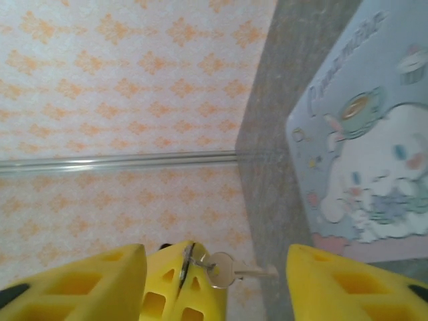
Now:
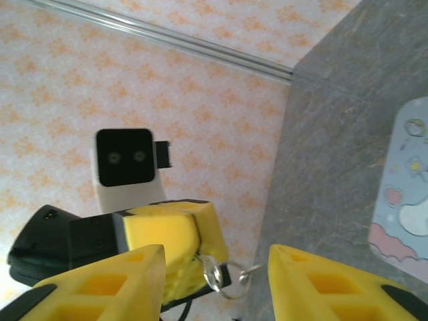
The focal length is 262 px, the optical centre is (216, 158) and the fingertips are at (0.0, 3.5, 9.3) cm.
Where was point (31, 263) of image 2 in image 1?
out of view
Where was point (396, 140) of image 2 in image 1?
[293, 151]
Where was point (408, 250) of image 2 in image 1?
[341, 240]
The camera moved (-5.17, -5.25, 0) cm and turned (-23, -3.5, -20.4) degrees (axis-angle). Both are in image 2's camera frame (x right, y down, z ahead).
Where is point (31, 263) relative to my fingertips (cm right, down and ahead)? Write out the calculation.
Same point in image 1: out of view, so can't triangulate
Depth: about 21.1 cm
Right of the camera: about -15.1 cm
Down from the camera: about 8.5 cm
Offset = (right, down, depth) - fingertips = (-15.1, 8.5, 21.1) - (0.0, 3.5, 9.3) = (-15.1, 5.0, 11.8) cm
Between the fingers? no
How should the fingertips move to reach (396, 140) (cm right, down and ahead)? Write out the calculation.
Same point in image 1: (293, 151)
Lens distortion: small
Corrected for the turn = (293, 151) rotated by (23, 3.5, 20.4) degrees = (334, 74)
Disparity in y = 74 - 140 = -66 px
Pixels from centre = 74 - 158 = -84 px
Depth = (focal length * move down - pixels from centre * move ahead) / disparity = (262 * (-5.25) - (-84) * 0) / (-66) = (-1375.5 - 0) / (-66) = -1375.5 / (-66) = 20.8 cm
Right of the camera = (x - centre x) * depth / focal length = (396 - 216) * 20.8 / 262 = 14.3 cm
Down from the camera = (y - centre y) * depth / focal length = (140 - 158) * 20.8 / 262 = -1.4 cm
Offset = (right, down, depth) - fingertips = (14.3, -1.4, 20.8) - (0.0, 3.5, 9.3) = (14.3, -4.9, 11.5) cm
Between the fingers? no
